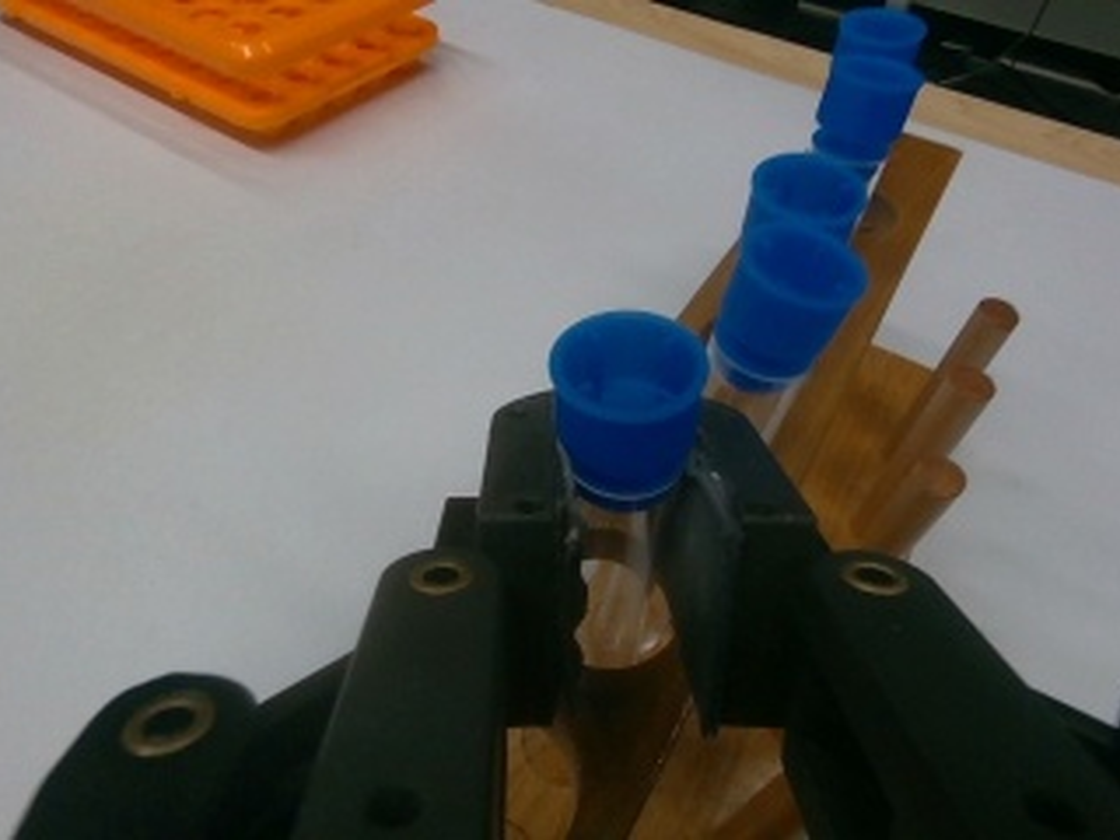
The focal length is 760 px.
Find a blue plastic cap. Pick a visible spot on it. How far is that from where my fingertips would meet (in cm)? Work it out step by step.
Where the fingertips would meet: at (597, 463), depth ≈ 11.2 cm
Blue plastic cap: at (803, 183), depth ≈ 8.7 cm
Forward = object depth - fingertip depth = 8.7 - 11.2 = -2.5 cm
Right of the fingertips ≈ 2.2 cm
Down from the fingertips ≈ -3.3 cm
Straight-line distance = √(forward² + right² + down²) = √((-2.5)² + 2.2² + (-3.3)²) = 4.7 cm
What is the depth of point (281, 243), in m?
0.299
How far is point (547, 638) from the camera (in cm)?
7.9
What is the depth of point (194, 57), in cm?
31.9
